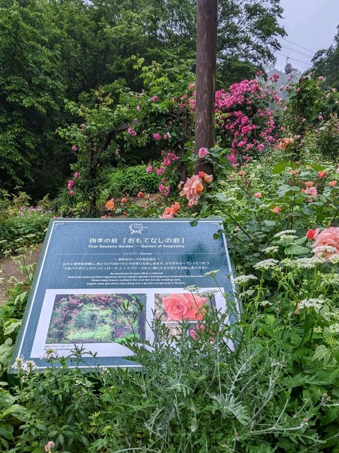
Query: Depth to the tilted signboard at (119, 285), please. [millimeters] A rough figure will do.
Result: 1058 millimeters or so.
